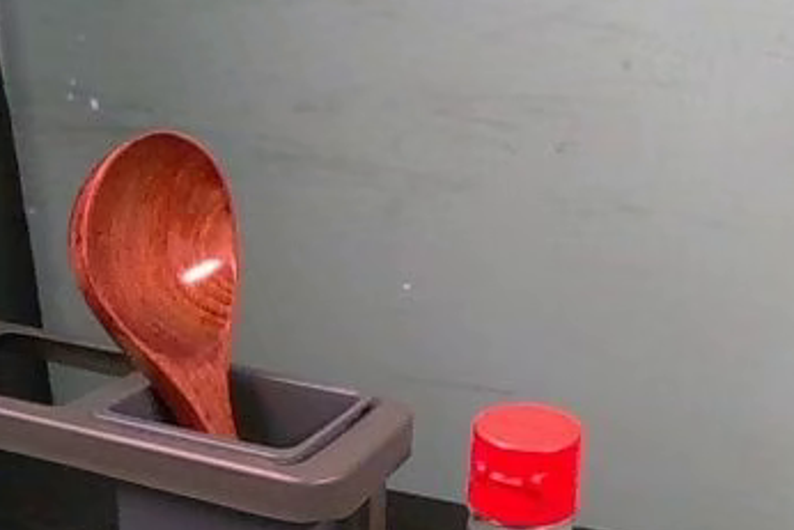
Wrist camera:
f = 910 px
[INFO] the spoon bowl depth from viewpoint: 259 mm
